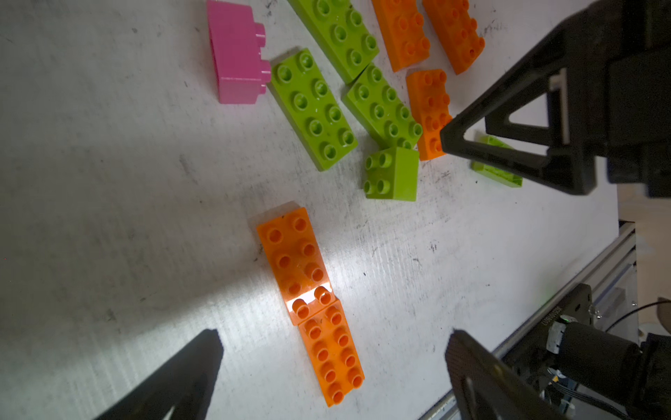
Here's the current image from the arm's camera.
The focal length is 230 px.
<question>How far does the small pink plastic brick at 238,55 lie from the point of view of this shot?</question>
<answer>10.6 cm</answer>
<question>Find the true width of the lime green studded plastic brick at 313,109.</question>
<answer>3.3 cm</answer>
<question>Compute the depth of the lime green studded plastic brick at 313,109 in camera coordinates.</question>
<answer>14.4 cm</answer>
